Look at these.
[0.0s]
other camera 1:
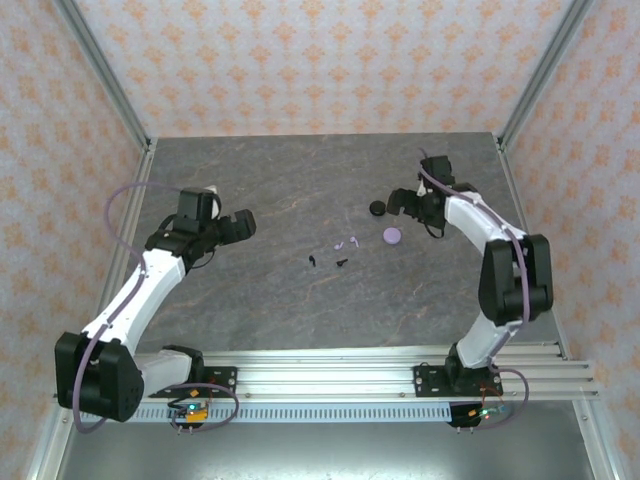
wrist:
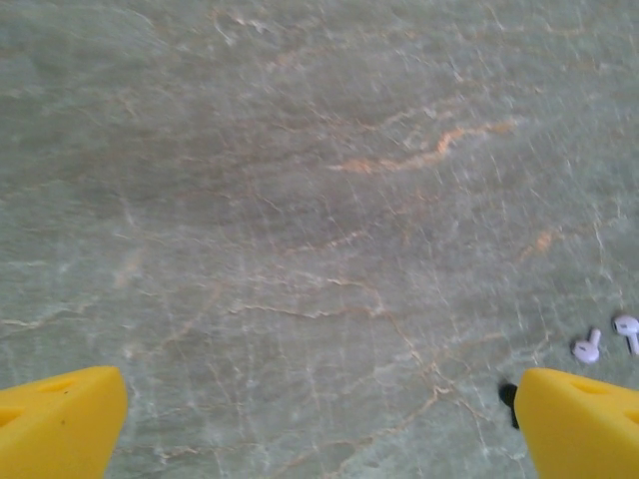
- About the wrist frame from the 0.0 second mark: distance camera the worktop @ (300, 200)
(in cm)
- Roughly 26.3 cm
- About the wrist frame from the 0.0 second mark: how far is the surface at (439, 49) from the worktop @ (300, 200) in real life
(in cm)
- Roughly 18.7 cm
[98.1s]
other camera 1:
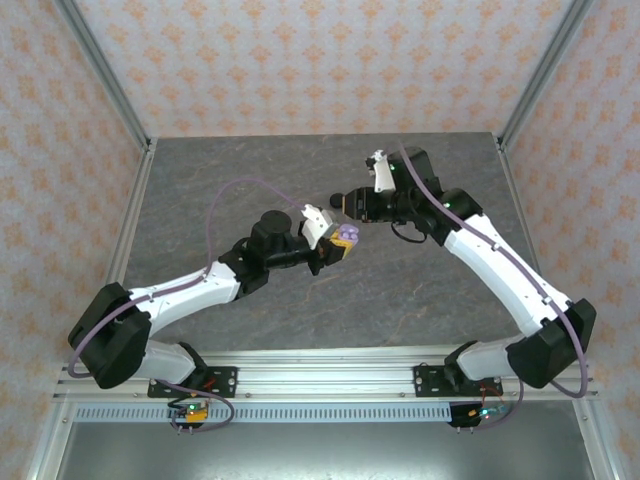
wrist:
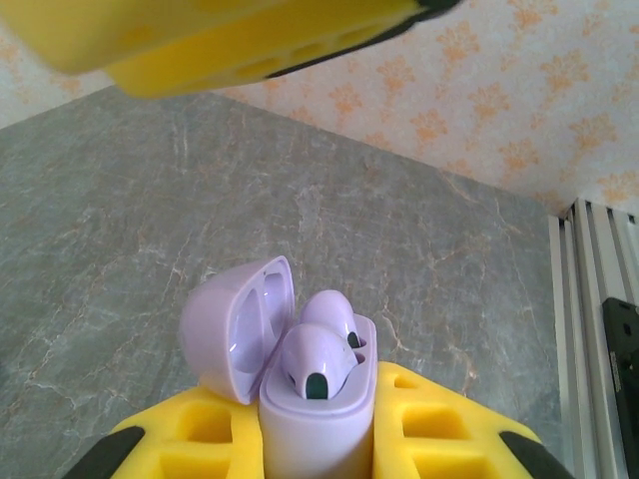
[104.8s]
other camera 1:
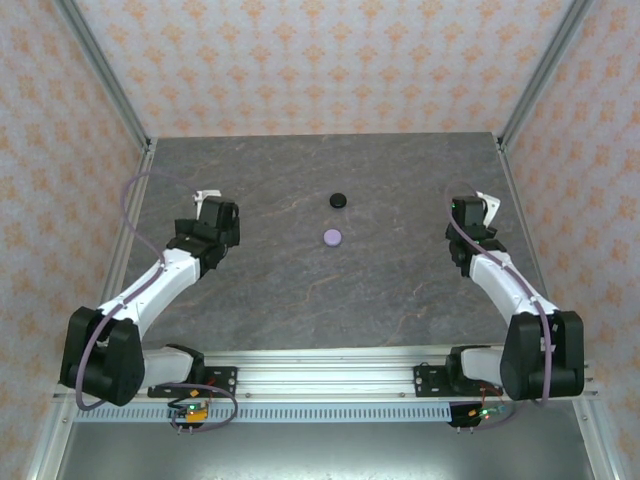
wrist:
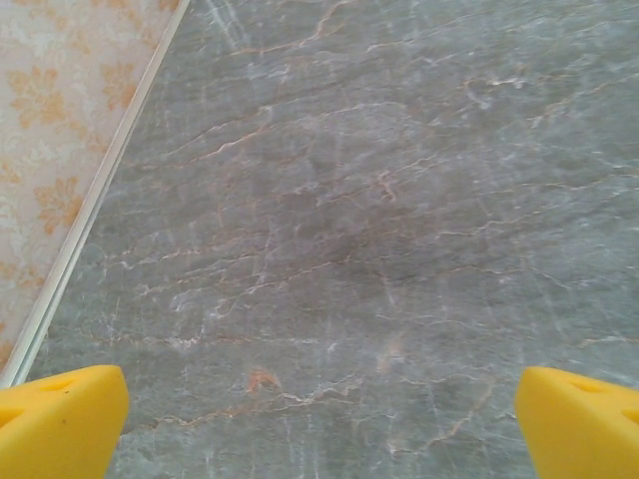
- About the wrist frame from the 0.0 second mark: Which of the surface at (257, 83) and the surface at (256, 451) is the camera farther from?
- The surface at (257, 83)
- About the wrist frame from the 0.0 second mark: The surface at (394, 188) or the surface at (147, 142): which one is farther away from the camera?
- The surface at (394, 188)
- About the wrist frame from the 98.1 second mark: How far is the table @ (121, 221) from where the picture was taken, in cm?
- Roughly 41.5 cm
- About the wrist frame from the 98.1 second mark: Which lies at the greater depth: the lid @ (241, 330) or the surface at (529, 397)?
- The surface at (529, 397)
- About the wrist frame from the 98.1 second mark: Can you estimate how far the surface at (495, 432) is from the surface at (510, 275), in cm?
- Roughly 42.6 cm
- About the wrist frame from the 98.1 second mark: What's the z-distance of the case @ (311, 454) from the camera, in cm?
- Roughly 6.0 cm
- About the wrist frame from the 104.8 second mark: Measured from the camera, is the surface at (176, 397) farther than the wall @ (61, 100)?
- No
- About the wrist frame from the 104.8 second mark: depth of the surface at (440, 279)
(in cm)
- Roughly 22.1 cm
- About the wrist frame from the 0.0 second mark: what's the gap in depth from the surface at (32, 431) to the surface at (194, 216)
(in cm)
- Roughly 17.7 cm
